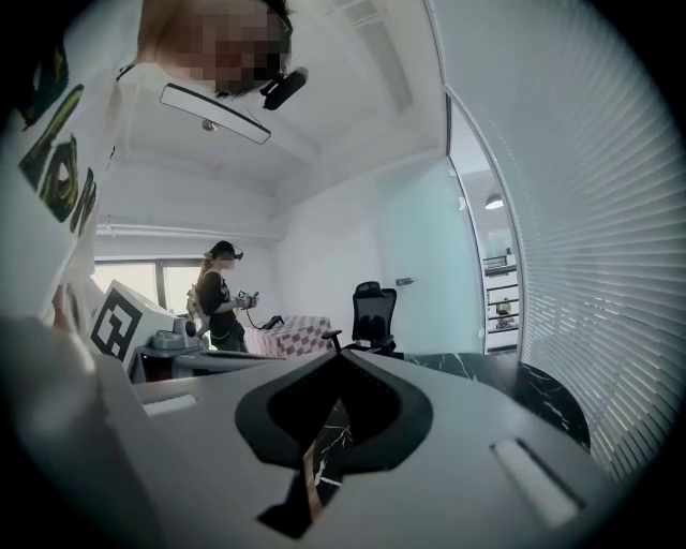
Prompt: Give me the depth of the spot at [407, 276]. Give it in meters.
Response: 1.77

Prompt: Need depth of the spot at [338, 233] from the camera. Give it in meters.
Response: 2.25

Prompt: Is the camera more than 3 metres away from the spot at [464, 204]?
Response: No

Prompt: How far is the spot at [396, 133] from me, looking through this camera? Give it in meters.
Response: 1.78

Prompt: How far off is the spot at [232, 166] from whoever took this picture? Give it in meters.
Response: 2.22

